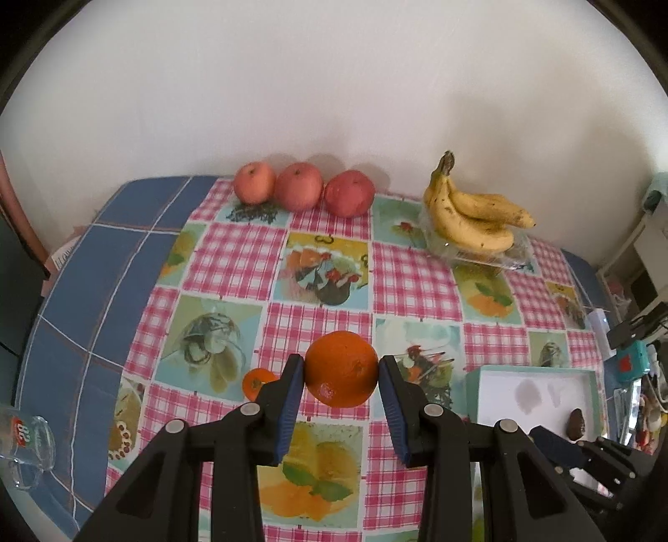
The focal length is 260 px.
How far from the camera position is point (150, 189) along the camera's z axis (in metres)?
0.394

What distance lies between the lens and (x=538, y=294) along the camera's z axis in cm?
36.0

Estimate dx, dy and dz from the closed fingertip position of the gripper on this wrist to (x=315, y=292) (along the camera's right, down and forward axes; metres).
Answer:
(-0.027, -0.035, 0.177)

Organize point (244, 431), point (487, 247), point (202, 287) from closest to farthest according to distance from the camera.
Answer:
1. point (244, 431)
2. point (202, 287)
3. point (487, 247)

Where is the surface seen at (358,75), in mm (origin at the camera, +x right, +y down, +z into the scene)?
(30, -329, 282)

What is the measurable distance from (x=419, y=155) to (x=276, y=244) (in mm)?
284

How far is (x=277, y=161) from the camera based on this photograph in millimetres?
410

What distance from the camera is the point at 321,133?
1.199 feet

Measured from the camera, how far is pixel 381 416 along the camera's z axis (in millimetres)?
241

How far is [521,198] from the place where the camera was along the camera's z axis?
1.308 ft

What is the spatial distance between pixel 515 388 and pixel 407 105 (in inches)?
17.49

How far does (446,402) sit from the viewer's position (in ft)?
0.834

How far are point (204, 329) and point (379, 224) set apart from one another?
0.299 m

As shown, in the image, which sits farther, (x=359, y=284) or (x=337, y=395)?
(x=359, y=284)

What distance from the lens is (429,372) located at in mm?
273

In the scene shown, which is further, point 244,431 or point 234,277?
point 234,277

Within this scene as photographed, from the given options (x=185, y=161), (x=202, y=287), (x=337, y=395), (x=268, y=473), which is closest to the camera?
(x=337, y=395)

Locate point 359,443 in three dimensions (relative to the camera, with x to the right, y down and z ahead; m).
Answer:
(0.021, 0.150, 0.224)

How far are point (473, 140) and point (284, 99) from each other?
321 millimetres

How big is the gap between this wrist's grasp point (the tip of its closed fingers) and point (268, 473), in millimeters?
167

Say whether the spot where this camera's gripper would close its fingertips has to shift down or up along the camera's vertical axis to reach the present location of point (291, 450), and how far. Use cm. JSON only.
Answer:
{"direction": "down", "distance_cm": 11.8}

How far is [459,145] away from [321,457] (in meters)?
0.489

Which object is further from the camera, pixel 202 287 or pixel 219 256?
pixel 219 256

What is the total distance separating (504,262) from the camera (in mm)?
323

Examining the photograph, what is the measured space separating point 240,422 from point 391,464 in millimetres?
216

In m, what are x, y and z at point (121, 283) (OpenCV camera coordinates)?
(-0.319, -0.015, 0.278)

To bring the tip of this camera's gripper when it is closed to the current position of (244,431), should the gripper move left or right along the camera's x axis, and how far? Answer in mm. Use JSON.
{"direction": "left", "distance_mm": 27}
